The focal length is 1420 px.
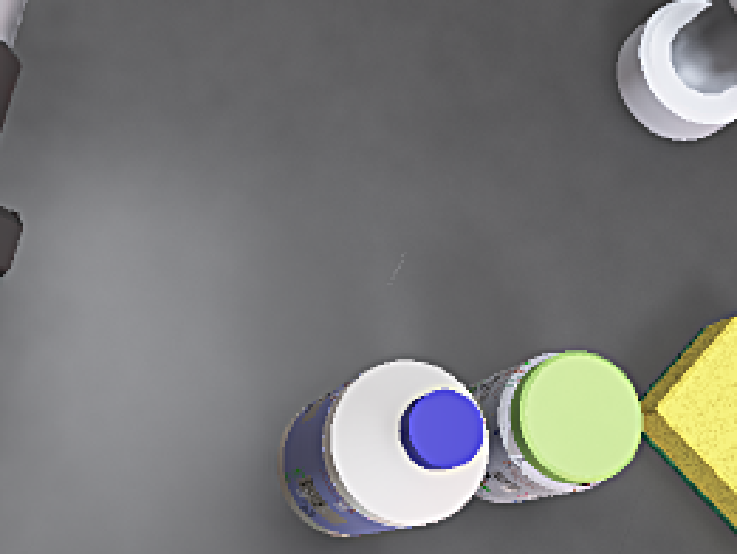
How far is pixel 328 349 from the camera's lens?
2.272 feet

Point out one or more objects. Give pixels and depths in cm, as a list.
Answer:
- bottle (385, 450): 55.8 cm

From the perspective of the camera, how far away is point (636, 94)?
2.465ft

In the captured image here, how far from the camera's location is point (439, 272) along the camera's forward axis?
717 mm

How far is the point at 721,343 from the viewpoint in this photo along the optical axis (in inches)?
27.93

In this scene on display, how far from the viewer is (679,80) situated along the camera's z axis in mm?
739

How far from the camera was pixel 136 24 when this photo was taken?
27.65 inches

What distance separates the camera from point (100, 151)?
2.239 ft
